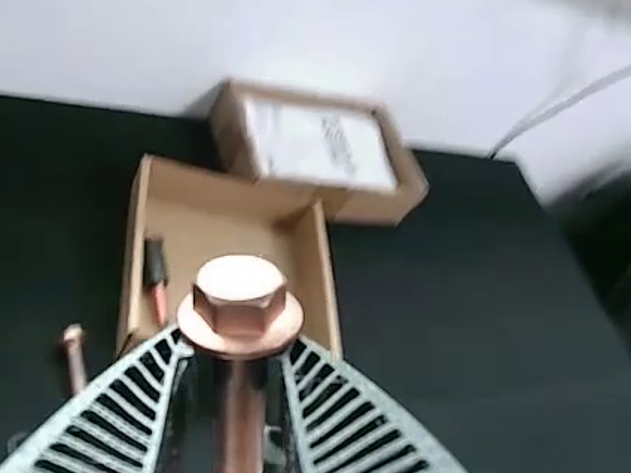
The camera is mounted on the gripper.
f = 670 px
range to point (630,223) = 100.9 cm.
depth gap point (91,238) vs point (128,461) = 42.4 cm.
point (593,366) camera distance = 69.8 cm.
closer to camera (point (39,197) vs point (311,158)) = Point (39,197).
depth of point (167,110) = 66.2 cm.
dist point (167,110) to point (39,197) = 18.1 cm.
